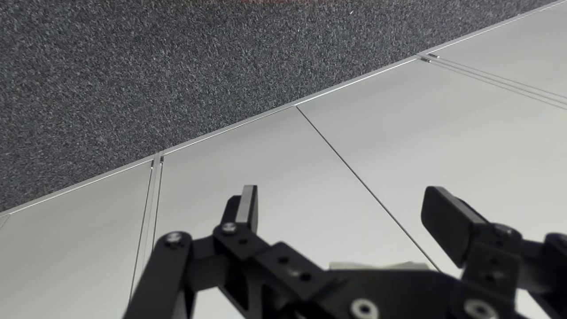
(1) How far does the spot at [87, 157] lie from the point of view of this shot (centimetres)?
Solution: 128.9 centimetres
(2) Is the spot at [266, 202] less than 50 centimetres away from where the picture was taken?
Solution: no
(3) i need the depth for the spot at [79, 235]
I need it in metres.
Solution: 1.025 metres
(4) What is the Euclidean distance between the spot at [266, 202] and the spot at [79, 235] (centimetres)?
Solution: 66.3 centimetres
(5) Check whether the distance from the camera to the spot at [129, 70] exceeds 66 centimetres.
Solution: yes
